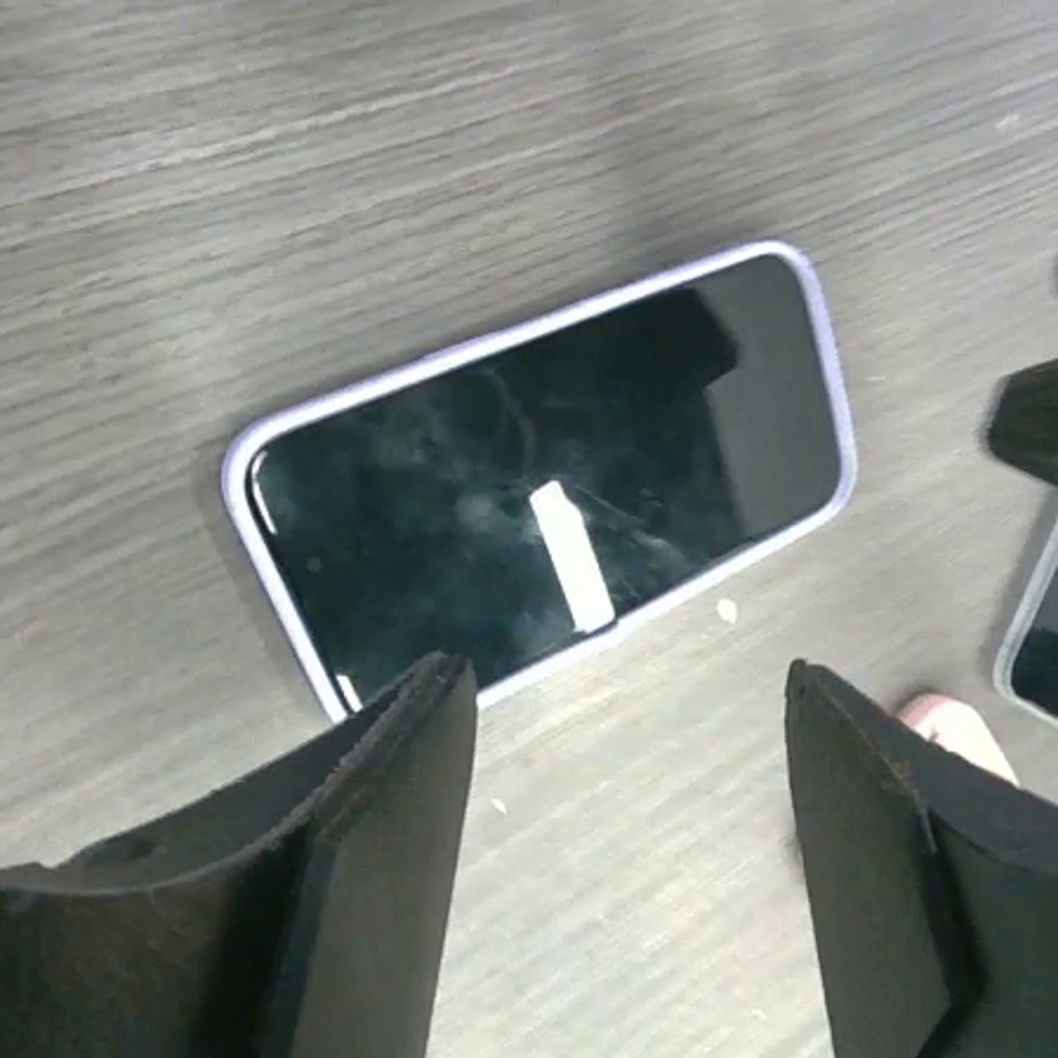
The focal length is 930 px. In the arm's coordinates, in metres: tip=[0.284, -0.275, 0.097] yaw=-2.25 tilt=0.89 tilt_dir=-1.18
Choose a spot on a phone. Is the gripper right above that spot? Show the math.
Phone: at (500, 503)
Going straight down, the gripper lands at: (474, 615)
Offset right in the image: about 0.007 m
Offset up in the image: about 0.025 m
Image right, in the arm's axes = (cos(yaw), sin(yaw)) = (cos(-2.25), sin(-2.25)) = (-0.628, -0.778)
Image up, in the arm's axes = (-sin(yaw), cos(yaw)) = (0.778, -0.628)
Move = offset right * image right + offset up * image up = 0.007 * (-0.628, -0.778) + 0.025 * (0.778, -0.628) = (0.015, -0.021) m
Target = tip + move = (0.284, -0.275) + (0.015, -0.021) = (0.299, -0.296) m
Distance to move = sqrt(0.015^2 + (-0.021)^2) = 0.026 m
Lined up (within 0.02 m)? 0.026 >= 0.02, so no
